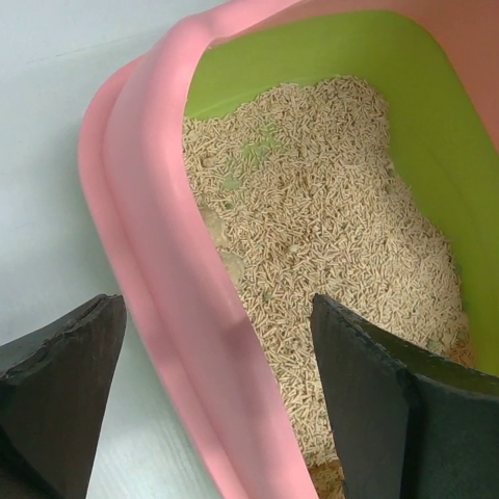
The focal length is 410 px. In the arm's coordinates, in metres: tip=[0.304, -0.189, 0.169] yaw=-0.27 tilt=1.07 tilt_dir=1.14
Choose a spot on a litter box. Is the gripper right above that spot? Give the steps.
Litter box: pixel (457, 67)
Where the gripper would land: (208, 304)
Offset right in the image ≈ 0.178 m
Offset up in the image ≈ 0.160 m
Image right, in the arm's axes = (cos(yaw), sin(yaw)) = (cos(-0.27), sin(-0.27)) = (0.964, -0.267)
Image up, in the arm's axes = (-sin(yaw), cos(yaw)) = (0.267, 0.964)
Move = offset right × image right + offset up × image up = 0.178 × (0.964, -0.267) + 0.160 × (0.267, 0.964) = (0.214, 0.107) m
Target = tip + move = (0.304, -0.189) + (0.214, 0.107) = (0.518, -0.082) m
Length of the move = √(0.214² + 0.107²) = 0.239 m
Lined up (within 0.02 m)? 0.239 ≥ 0.02, so no
